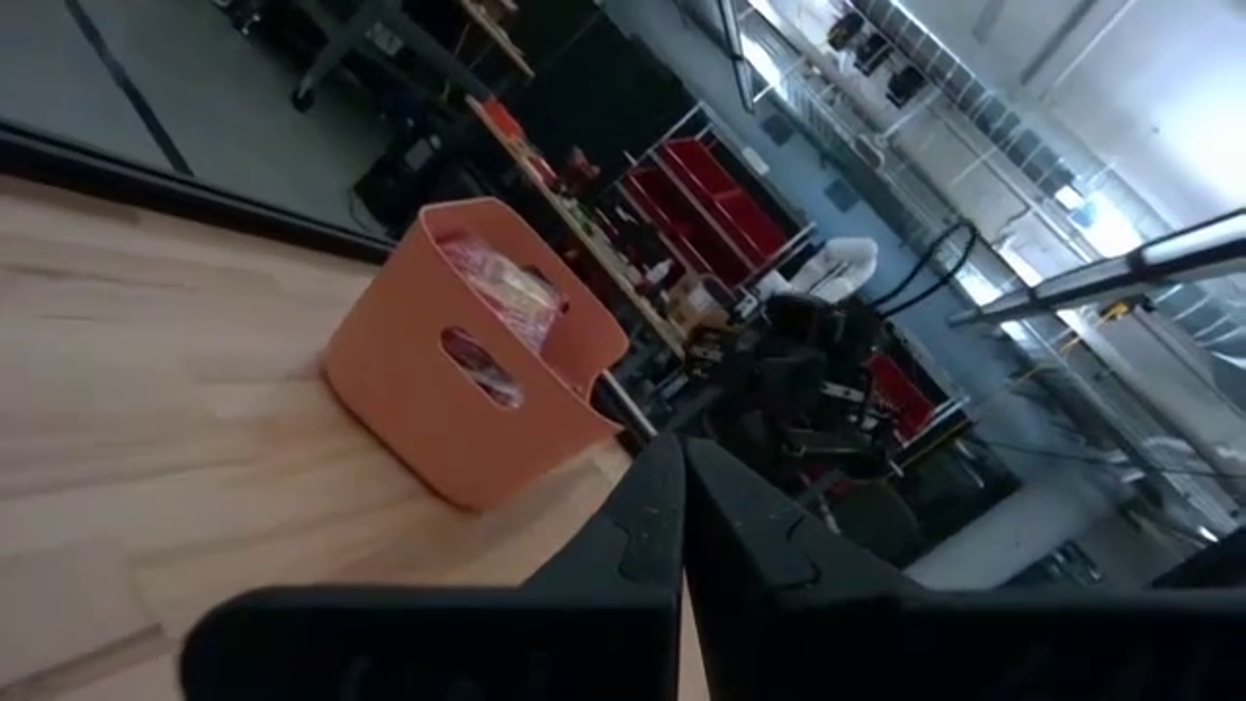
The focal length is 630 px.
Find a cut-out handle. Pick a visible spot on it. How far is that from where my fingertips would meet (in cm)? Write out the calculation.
Where the fingertips would meet: pixel (686, 466), depth: about 11.0 cm
Cut-out handle: pixel (477, 365), depth: about 39.1 cm
Ahead = object depth - fingertip depth = 39.1 - 11.0 = 28.1 cm
Right of the fingertips: about -10.3 cm
Down from the fingertips: about -1.4 cm
Straight-line distance = sqrt(ahead^2 + right^2 + down^2) = sqrt(28.1^2 + (-10.3)^2 + (-1.4)^2) = 30.0 cm
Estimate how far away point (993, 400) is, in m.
4.564
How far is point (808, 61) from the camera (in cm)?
467.3
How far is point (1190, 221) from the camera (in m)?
3.163
